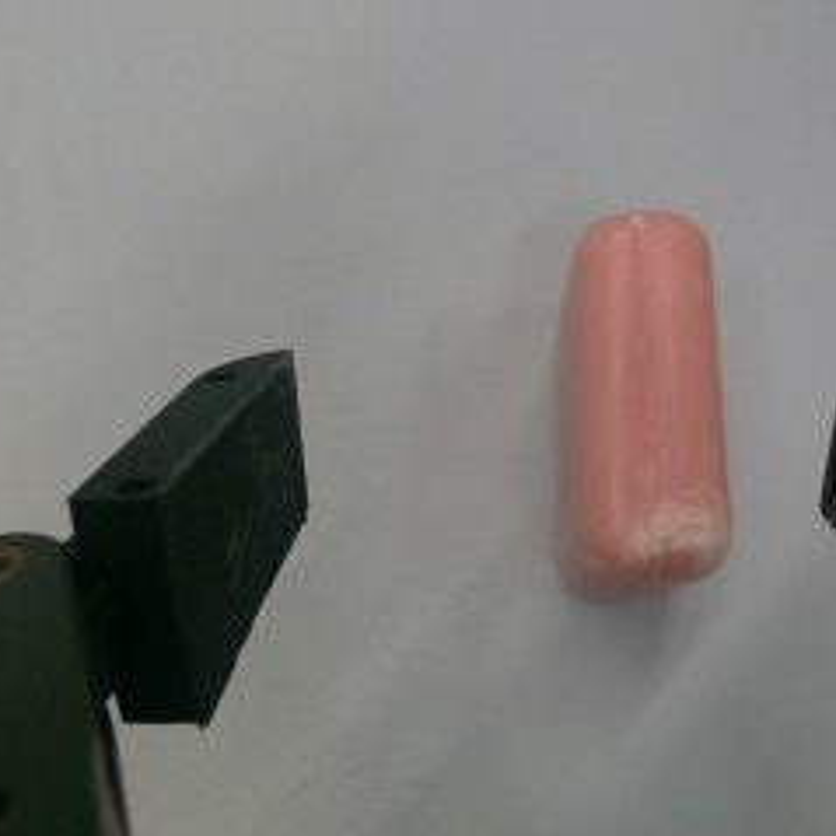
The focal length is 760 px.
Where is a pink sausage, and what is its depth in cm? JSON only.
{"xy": [648, 529], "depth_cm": 13.7}
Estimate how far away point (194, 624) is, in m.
0.077
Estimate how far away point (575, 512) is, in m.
0.148
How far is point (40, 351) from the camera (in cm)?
20.1
